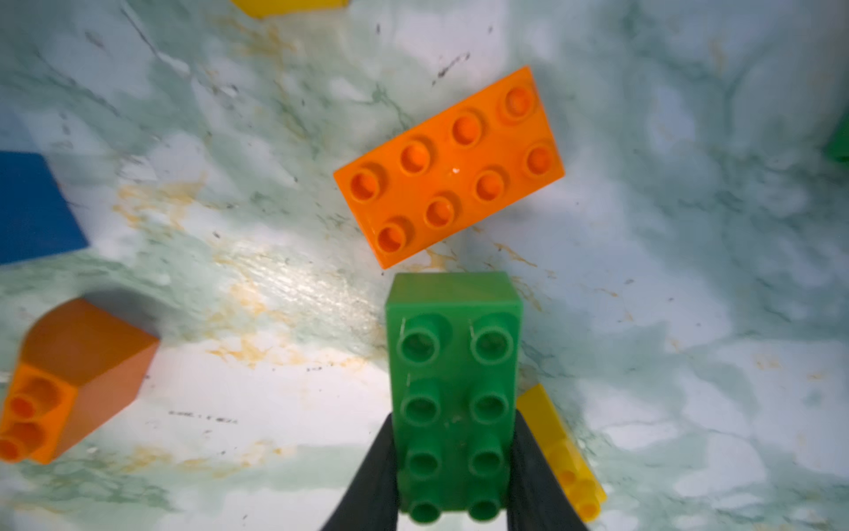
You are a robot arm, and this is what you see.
A person stands across from the camera looking straight at it. To that person, is the green brick near [452, 314] on the left or right side of the yellow brick near [582, 487]?
(A) left (B) right
(B)
If you edit the photo so the green brick near [452, 314] and the yellow brick near [582, 487] trade places, would the yellow brick near [582, 487] then be on the right or left of the green brick near [452, 314]?
(A) left (B) right
(A)
Towing the green brick near [452, 314] and the yellow brick near [582, 487] away from the lens together, is the yellow brick near [582, 487] the trailing one?
(A) no (B) yes
(A)
